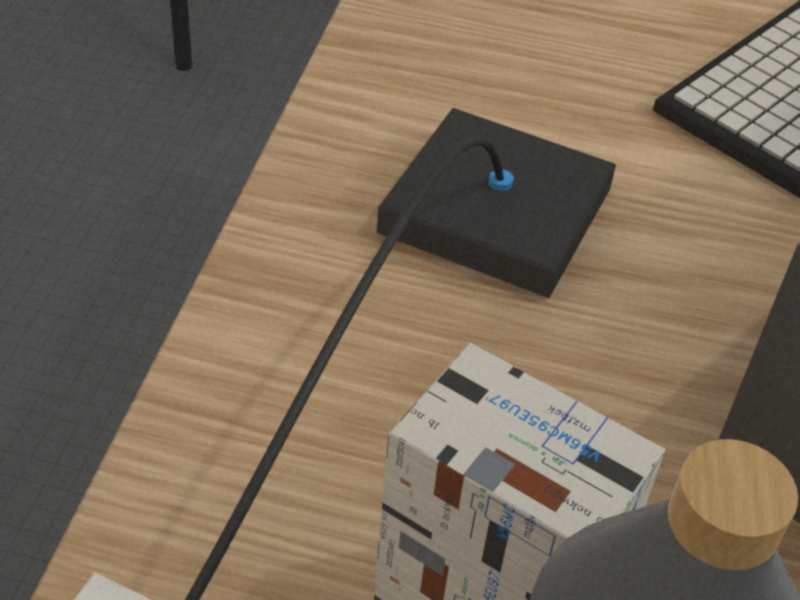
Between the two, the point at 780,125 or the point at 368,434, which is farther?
the point at 780,125

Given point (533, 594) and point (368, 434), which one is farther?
point (368, 434)

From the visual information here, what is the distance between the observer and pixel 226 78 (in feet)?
6.812

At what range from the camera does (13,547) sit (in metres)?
1.459

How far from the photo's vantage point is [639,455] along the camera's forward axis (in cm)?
52.2

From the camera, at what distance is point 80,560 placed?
2.134ft

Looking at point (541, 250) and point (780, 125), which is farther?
point (780, 125)

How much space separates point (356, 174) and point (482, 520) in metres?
0.393

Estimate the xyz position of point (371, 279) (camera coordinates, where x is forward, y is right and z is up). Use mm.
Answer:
(599, -13, 10)

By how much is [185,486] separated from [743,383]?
0.996 ft

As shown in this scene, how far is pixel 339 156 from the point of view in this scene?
878 millimetres

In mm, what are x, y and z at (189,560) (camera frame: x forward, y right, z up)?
(654, -109, -135)

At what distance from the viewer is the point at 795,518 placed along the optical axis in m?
0.693

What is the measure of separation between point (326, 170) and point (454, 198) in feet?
0.336

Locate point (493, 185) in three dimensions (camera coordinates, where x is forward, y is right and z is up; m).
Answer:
(0.823, 0.061, 0.074)

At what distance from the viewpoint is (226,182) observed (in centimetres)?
190.4

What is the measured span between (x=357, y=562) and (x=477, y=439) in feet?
0.547

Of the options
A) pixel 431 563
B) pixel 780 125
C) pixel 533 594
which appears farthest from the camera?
pixel 780 125

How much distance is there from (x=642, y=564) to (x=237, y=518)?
0.231 metres

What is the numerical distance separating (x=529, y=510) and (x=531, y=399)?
5.6 cm

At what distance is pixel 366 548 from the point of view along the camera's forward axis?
665 millimetres

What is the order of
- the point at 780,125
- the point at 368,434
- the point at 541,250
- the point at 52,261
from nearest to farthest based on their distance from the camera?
the point at 368,434
the point at 541,250
the point at 780,125
the point at 52,261

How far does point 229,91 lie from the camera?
205.3cm
